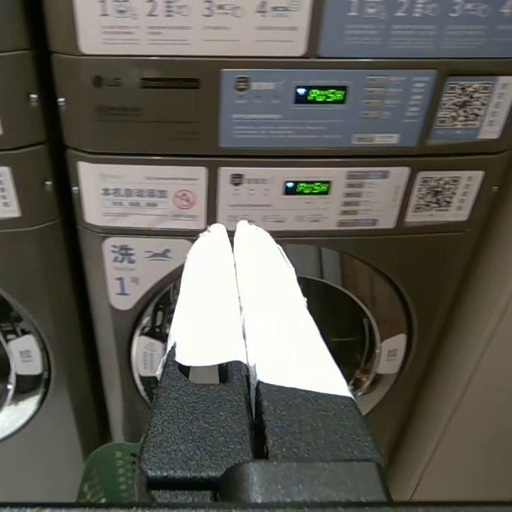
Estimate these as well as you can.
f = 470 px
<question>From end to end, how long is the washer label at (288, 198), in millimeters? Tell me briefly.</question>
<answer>The object referred to as the washer label at (288, 198) is roughly 279 mm long.</answer>
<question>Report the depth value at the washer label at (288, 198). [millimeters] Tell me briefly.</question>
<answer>The washer label at (288, 198) appears at a camera distance of 692 mm.</answer>
